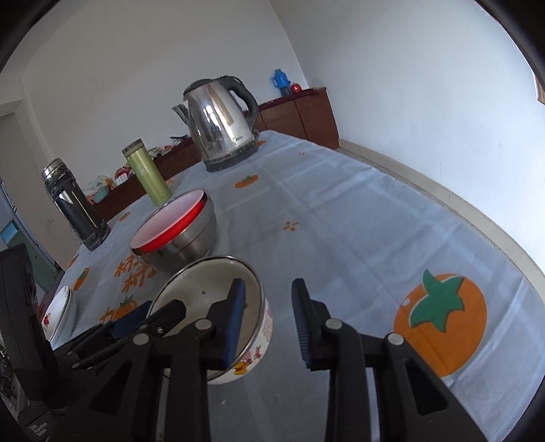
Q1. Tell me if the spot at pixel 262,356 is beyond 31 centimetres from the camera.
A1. nope

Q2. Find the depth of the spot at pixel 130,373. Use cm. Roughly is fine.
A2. I'd estimate 5 centimetres.

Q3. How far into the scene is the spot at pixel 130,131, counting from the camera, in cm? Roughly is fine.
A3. 194 centimetres, roughly.

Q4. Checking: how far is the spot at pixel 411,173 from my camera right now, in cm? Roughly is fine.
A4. Approximately 136 centimetres.

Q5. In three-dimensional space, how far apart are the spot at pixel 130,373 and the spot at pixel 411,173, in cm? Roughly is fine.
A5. roughly 188 centimetres

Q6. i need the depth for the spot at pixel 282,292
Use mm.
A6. That's 179 millimetres.

